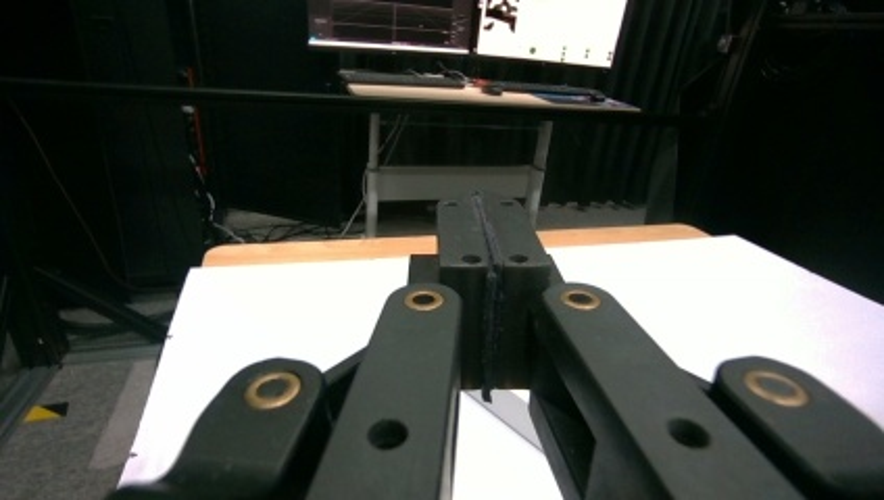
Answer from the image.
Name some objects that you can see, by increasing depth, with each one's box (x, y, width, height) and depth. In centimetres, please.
white desk: [121, 238, 763, 260], 53.9 cm
black curtain: [0, 0, 204, 294], 130.7 cm
black curtain: [678, 0, 206, 302], 133.3 cm
black keyboard: [338, 71, 127, 17], 158.3 cm
black keyboard: [482, 81, 125, 21], 176.4 cm
computer monitor: [475, 0, 153, 67], 191.5 cm
white desk: [348, 83, 290, 155], 207.6 cm
black curtain: [171, 0, 186, 225], 215.9 cm

